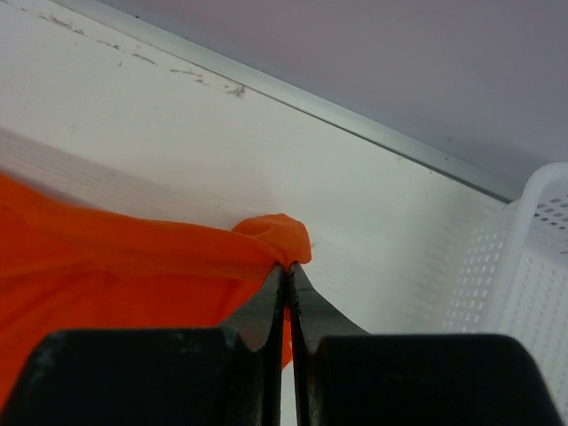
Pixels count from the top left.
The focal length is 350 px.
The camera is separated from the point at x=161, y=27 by 0.317 meters.
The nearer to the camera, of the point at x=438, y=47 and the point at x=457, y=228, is the point at x=438, y=47.
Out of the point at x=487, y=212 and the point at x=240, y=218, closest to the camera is the point at x=240, y=218.
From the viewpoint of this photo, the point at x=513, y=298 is 0.362 meters away.
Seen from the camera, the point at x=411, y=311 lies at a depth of 0.341 meters.
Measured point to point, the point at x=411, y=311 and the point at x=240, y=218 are 0.188 meters apart.
